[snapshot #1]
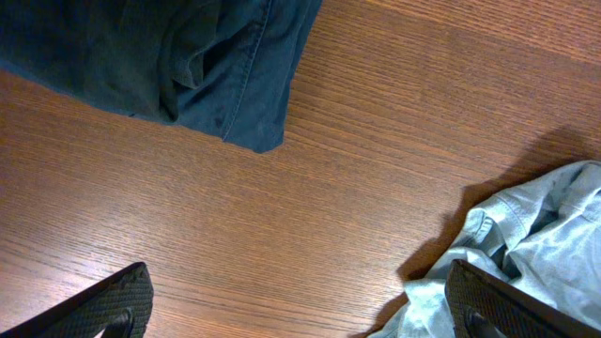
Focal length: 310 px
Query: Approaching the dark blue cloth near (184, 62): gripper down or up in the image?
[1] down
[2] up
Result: [2]
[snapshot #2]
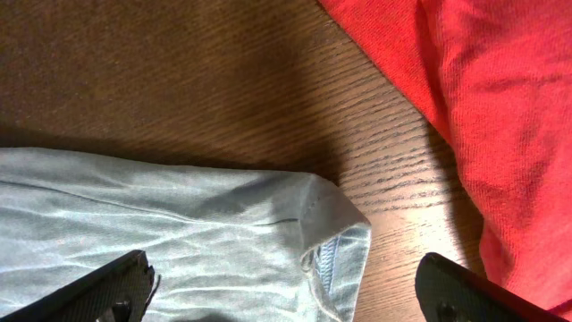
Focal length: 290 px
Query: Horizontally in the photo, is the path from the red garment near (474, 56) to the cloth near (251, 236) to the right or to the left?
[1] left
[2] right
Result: [1]
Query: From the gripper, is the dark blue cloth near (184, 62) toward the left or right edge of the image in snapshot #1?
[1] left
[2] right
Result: [1]
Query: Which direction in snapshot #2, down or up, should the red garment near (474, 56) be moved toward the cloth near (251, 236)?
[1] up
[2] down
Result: [2]
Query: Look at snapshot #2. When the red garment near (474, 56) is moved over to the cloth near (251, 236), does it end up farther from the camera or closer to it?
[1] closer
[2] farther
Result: [2]
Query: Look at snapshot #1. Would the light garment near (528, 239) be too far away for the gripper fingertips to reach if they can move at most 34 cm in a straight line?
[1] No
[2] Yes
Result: [1]
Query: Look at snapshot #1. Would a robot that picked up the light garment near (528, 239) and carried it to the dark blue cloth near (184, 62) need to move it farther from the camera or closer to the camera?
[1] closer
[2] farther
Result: [1]
